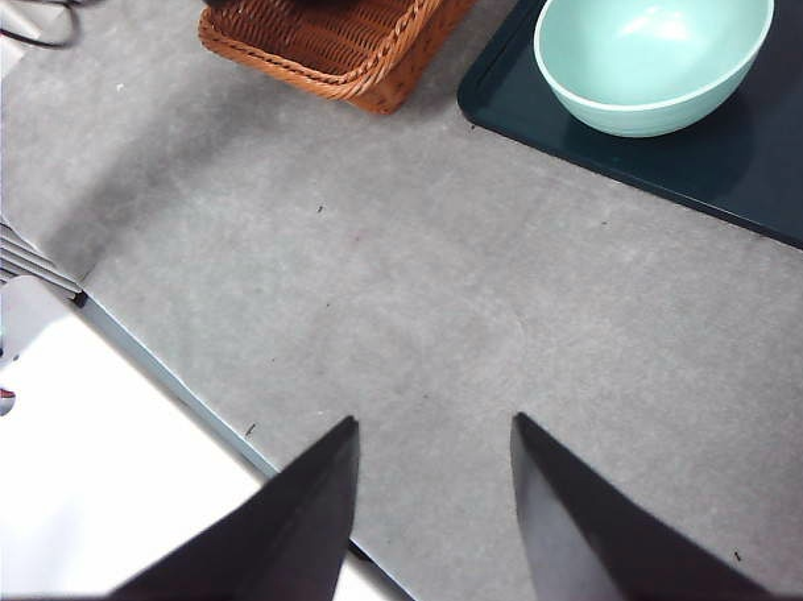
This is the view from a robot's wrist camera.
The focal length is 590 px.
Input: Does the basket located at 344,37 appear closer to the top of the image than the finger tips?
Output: Yes
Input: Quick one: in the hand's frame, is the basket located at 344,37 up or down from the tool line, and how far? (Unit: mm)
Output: Up 89 mm
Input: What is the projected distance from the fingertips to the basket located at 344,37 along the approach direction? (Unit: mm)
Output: 412 mm
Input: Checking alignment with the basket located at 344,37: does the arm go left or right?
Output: Left
